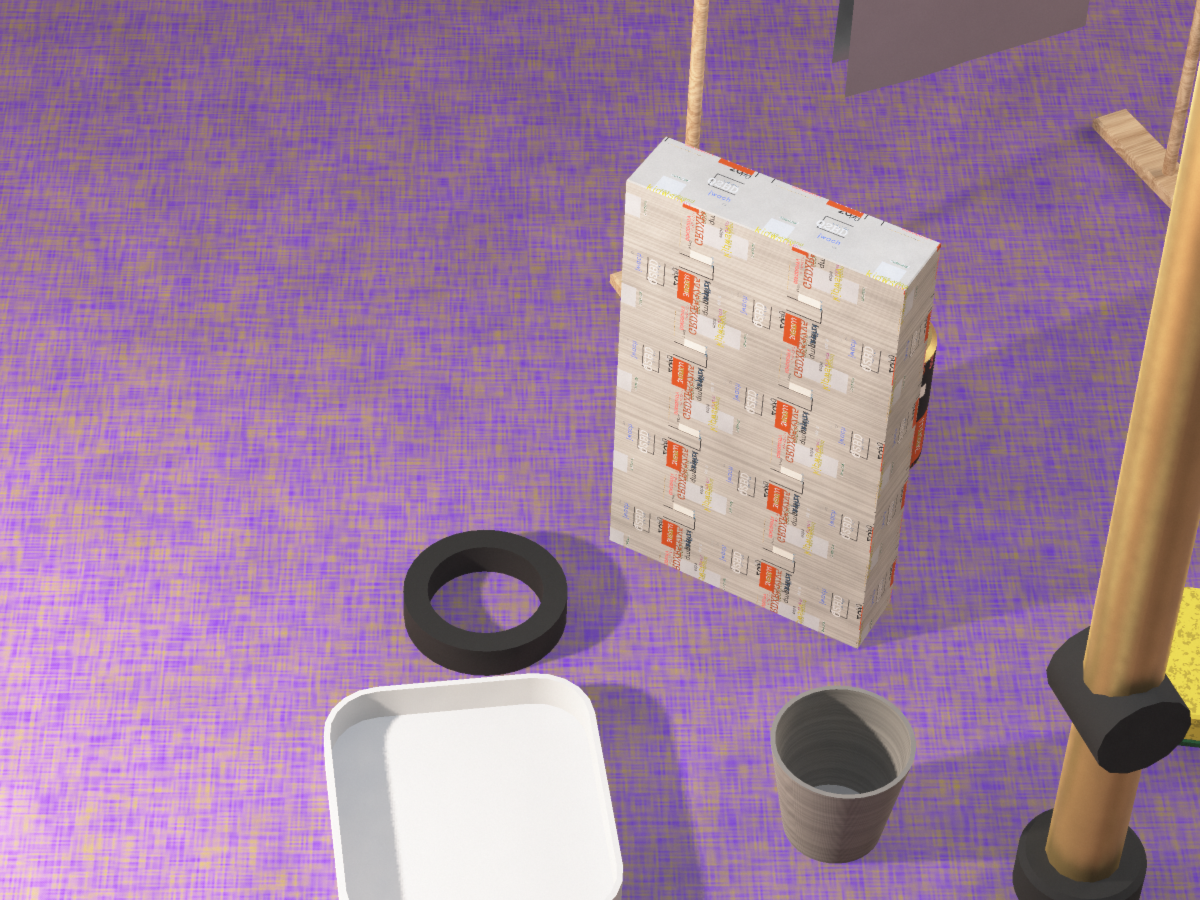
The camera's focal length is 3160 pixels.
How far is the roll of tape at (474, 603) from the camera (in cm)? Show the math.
Actual size ≈ 10.6 cm
Edge pixels: (403, 603), (566, 603)
Apparent size = 566 - 403 = 163 px
Distance = focal length × actual size / apparent size = 3160 × 10.6 / 163 = 205.5 cm
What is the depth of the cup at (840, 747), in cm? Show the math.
Actual size ≈ 10.7 cm
Edge pixels: (796, 848), (865, 690)
Apparent size = √((865 - 796)² + (848 - 690)²) = 172 px
Distance = focal length × actual size / apparent size = 3160 × 10.7 / 172 = 196.6 cm
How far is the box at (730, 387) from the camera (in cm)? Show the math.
Actual size ≈ 19.6 cm
Edge pixels: (617, 372), (916, 414)
Apparent size = √((916 - 617)² + (414 - 372)²) = 302 px
Distance = focal length × actual size / apparent size = 3160 × 19.6 / 302 = 205.1 cm
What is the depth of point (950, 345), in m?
2.282
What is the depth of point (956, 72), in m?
2.506
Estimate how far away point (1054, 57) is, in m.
2.524
